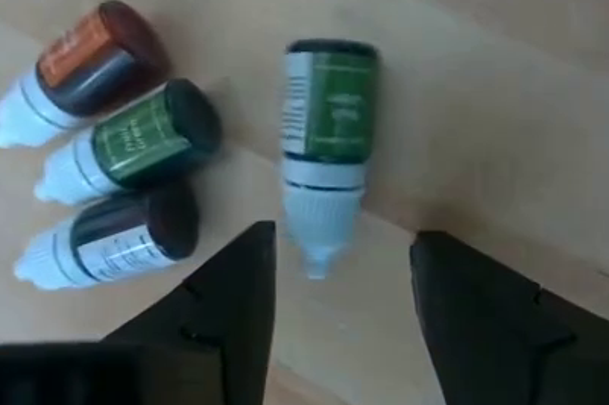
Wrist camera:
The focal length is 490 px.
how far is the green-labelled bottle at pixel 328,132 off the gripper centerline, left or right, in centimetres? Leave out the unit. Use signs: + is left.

0.6

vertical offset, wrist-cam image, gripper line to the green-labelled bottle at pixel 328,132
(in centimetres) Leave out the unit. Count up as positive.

2.8

